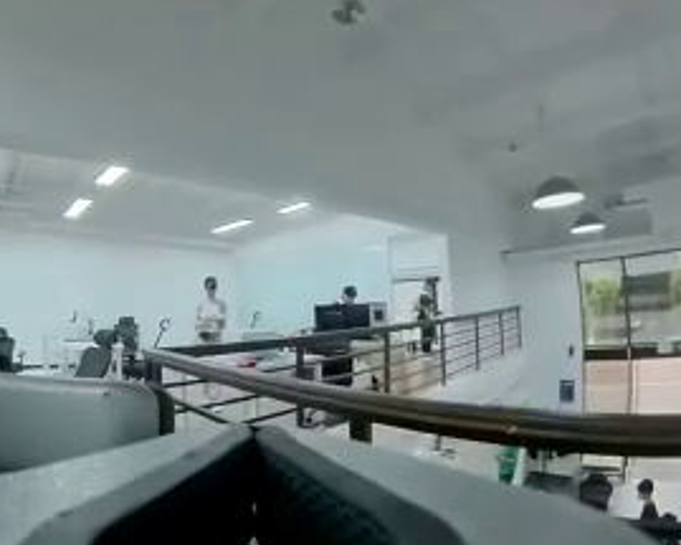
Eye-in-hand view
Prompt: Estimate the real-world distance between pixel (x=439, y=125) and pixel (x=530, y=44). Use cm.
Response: 146 centimeters.

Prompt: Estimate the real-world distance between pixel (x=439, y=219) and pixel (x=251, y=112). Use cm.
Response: 267 centimeters.

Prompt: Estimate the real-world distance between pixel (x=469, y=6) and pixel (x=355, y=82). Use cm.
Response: 117 centimeters.

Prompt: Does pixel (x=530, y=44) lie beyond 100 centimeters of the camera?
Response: Yes.

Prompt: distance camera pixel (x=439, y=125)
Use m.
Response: 4.36 meters.

